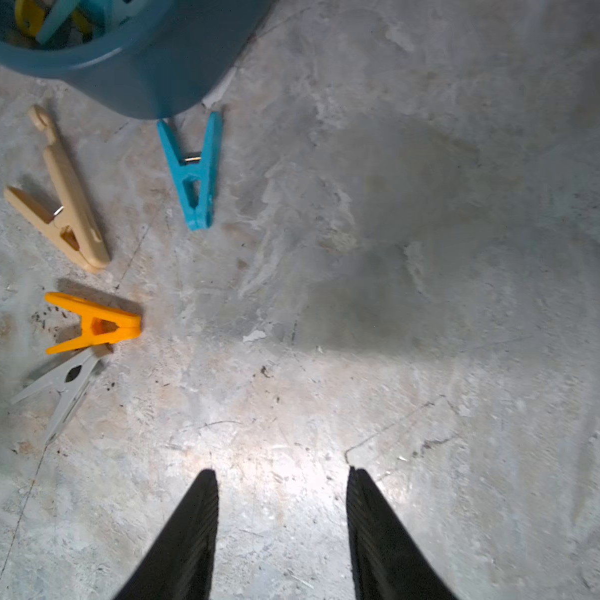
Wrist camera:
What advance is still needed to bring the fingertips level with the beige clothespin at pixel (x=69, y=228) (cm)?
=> 9.7 cm
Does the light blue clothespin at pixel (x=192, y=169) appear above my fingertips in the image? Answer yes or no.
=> yes
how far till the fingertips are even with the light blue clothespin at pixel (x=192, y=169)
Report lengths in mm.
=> 98 mm
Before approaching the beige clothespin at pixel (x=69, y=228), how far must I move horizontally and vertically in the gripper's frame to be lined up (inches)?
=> left: 3.9 in; up: 1.7 in
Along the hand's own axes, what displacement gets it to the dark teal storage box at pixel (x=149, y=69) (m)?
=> left: 0.043 m; up: 0.101 m; forward: 0.073 m
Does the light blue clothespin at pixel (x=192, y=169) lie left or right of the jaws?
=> left
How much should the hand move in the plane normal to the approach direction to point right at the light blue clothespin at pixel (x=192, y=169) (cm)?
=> left: 3.7 cm; up: 6.8 cm
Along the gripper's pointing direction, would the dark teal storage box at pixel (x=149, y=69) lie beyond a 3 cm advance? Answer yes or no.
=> yes
